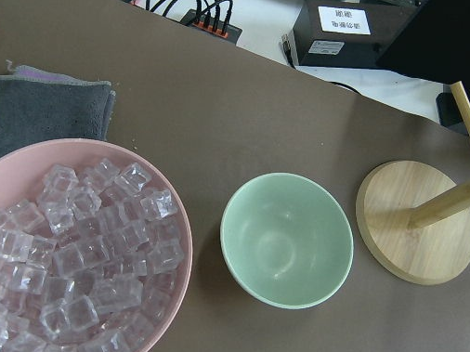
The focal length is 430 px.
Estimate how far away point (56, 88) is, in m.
0.49
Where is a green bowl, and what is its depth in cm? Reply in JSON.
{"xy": [286, 232], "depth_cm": 46.5}
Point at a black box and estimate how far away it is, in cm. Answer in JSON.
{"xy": [317, 46], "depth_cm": 67.0}
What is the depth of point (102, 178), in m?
0.40
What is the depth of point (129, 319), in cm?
35.1
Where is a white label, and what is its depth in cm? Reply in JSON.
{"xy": [344, 20], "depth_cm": 67.7}
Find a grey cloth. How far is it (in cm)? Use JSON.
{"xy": [38, 106], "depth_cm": 47.9}
